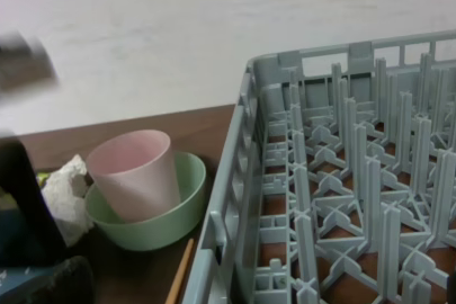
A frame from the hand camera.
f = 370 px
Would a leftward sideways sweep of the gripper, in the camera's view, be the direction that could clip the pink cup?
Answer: yes
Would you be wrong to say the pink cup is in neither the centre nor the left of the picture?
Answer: yes
